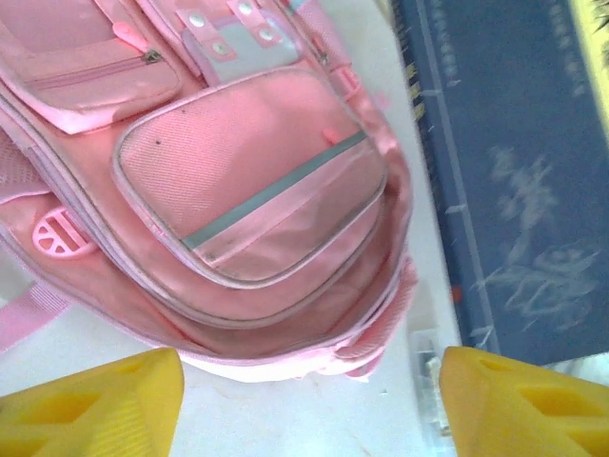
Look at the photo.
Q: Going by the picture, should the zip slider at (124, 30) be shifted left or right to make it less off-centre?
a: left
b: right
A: b
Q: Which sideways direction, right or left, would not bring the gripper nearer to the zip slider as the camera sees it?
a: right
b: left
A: a
